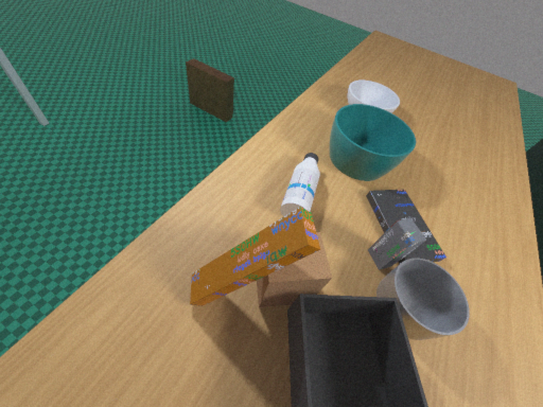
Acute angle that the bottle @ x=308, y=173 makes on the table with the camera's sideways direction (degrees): 73
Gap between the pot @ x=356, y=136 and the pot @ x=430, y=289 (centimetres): 19
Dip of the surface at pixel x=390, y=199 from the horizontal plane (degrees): 0
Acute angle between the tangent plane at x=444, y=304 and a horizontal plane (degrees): 86
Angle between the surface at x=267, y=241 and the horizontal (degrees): 53
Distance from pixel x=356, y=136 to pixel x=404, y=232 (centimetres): 33
